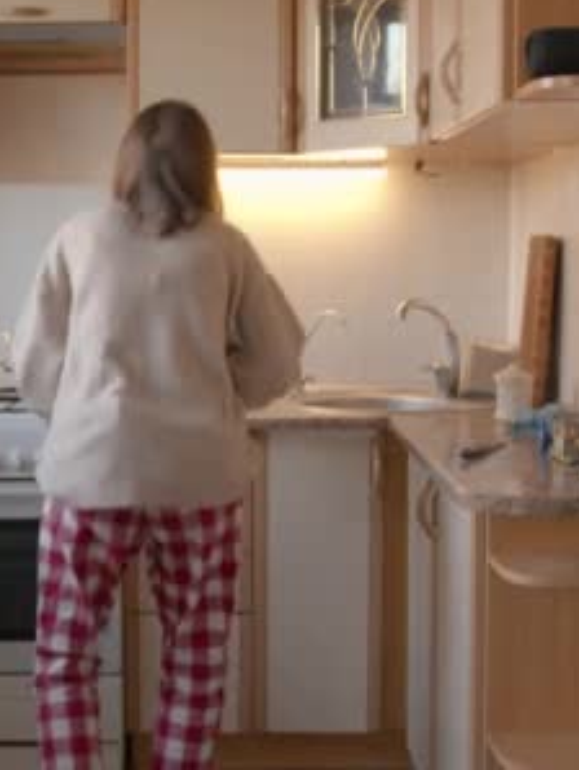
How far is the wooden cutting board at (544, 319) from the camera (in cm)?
308.0
